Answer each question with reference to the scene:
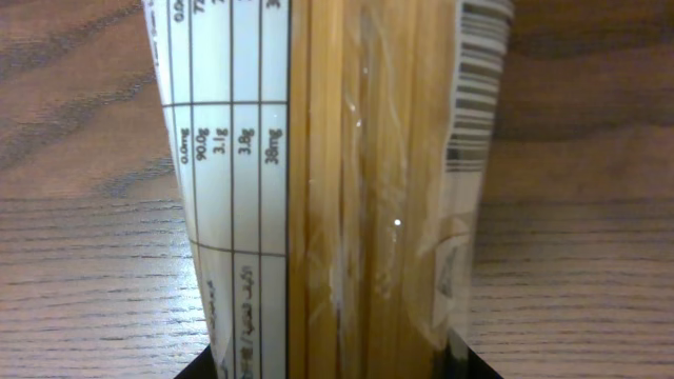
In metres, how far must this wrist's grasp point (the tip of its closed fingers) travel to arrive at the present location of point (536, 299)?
0.060

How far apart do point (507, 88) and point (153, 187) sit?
10.4cm

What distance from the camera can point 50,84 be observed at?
3.94 inches

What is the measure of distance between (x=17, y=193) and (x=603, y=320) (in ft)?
0.609

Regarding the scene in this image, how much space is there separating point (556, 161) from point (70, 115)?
139 mm

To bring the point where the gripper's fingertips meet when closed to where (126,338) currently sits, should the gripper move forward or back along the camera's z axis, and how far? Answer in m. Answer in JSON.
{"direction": "forward", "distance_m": 0.024}

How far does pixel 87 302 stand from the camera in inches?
4.61

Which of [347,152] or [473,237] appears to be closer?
[347,152]

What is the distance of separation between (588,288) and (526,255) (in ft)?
0.068

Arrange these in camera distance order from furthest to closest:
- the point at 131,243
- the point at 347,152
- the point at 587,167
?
the point at 131,243
the point at 587,167
the point at 347,152

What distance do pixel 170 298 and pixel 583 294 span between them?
12.7 cm

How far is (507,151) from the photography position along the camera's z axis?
9.0 centimetres

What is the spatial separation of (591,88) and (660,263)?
0.173 ft

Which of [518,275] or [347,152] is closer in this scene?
[347,152]

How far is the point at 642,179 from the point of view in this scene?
88 millimetres

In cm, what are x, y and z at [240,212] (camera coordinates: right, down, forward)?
(-1.5, 0.4, 5.6)

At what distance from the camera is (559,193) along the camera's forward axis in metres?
0.091

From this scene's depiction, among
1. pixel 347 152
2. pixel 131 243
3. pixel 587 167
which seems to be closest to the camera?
pixel 347 152

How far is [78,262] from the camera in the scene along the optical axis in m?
0.114

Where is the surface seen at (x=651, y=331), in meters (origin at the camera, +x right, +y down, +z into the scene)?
(0.091, 0.041, 0.097)

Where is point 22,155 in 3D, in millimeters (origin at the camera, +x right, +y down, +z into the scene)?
(-98, -10, 106)

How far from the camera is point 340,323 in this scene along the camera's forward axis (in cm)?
5.7

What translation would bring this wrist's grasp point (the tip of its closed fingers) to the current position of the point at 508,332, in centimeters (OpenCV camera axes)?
(5.3, 0.9, 0.8)

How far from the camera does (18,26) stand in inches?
3.82

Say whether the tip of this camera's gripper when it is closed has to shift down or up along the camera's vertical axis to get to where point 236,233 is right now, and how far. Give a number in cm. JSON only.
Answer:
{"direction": "up", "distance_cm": 2.7}

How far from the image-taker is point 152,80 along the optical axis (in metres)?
0.096

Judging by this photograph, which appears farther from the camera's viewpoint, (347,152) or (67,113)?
(67,113)
